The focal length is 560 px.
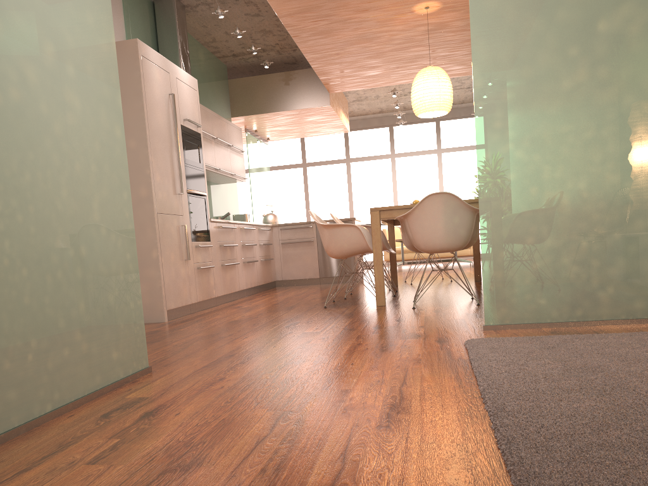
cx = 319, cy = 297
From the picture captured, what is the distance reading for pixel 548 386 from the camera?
5.91ft

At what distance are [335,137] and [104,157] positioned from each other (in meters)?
10.9

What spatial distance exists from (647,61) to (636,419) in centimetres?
218

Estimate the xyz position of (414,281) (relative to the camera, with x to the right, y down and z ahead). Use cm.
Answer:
(119, -19, 708)

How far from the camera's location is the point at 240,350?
3007mm

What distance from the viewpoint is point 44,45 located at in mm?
2009

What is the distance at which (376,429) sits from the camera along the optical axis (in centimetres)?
157

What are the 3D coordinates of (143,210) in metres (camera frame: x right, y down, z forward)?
(-1.44, -0.71, 4.57)

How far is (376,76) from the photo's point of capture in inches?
301

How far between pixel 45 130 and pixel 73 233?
374 millimetres

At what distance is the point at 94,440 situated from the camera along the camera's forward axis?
167cm

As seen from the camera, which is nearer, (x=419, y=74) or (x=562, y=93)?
(x=562, y=93)

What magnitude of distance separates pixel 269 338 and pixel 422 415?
71.3 inches

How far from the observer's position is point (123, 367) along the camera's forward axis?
239 cm

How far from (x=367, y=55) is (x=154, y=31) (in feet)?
8.17

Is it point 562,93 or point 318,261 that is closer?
point 562,93

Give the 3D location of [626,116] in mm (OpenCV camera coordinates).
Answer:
(1560, -917, 2839)

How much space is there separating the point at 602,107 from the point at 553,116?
0.79 feet

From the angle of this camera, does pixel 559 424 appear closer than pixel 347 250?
Yes

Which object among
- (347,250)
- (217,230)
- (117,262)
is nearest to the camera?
(117,262)

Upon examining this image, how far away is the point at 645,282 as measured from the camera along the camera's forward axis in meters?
2.90

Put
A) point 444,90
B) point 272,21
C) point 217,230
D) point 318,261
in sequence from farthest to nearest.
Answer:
point 318,261 > point 272,21 > point 217,230 > point 444,90

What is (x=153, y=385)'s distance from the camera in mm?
2340
